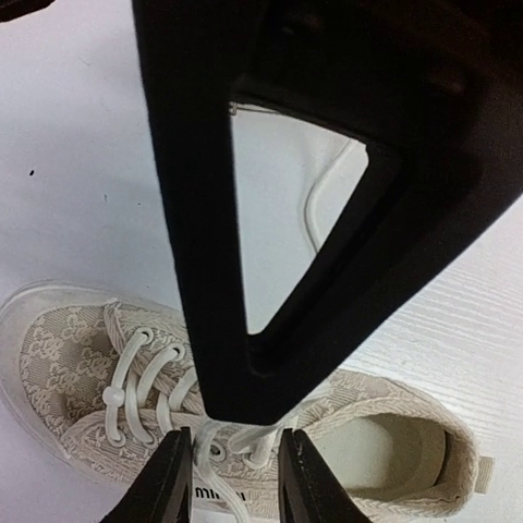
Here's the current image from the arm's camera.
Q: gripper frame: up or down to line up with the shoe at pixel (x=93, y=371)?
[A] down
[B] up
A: A
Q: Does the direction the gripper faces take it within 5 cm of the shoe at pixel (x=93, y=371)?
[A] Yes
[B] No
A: B
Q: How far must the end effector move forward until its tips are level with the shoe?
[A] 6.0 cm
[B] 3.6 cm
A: A
